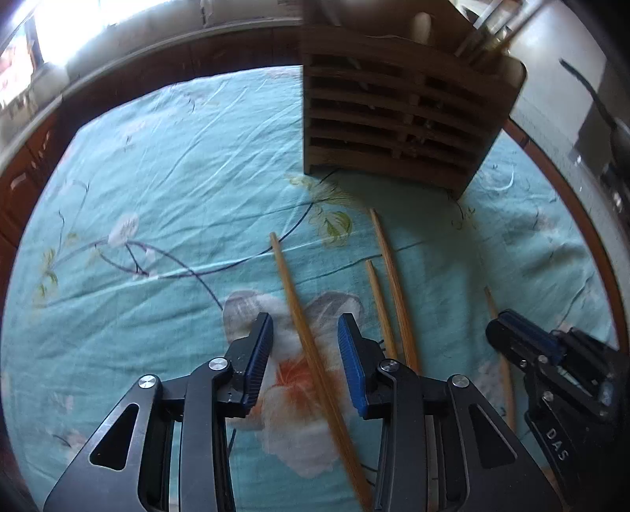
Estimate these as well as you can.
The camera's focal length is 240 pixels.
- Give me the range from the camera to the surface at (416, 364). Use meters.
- The camera is 0.111 m from the surface at (416, 364).
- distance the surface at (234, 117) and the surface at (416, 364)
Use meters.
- Roughly 0.279 m in a straight line.
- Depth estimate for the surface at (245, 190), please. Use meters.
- About 0.172 m.
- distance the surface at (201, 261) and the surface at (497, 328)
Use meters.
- About 0.193 m, straight-line.
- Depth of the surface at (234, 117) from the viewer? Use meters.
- I'd say 0.229 m.
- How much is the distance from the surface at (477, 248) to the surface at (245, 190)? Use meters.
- About 0.184 m, straight-line.
